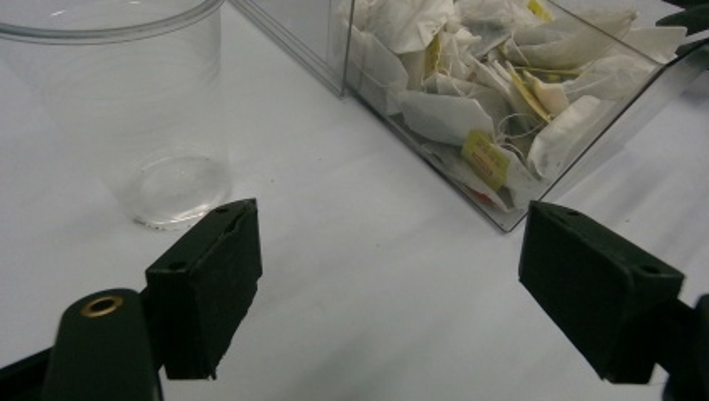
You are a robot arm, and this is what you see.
[request] Find out if point <405, 72> is farther than 400 mm from the camera
[reply] no
[request] depth of the cup at <132, 107>
[reply] 111 mm
[request] Determine whether point <121, 259> or point <360, 40> is closer to the camera.
[reply] point <121, 259>
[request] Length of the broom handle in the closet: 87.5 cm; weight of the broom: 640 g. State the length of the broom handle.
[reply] 87.5 cm
[request] Which is more close to camera, point <380, 169> or point <173, 346>?
[reply] point <173, 346>
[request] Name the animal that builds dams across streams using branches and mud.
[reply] Beaver
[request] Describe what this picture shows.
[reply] A robot gripper's two dark jaws are open above a white surface, with a clear plastic cup on the left and a clear bin full of tea bags at the top right.
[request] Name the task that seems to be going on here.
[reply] Making tea
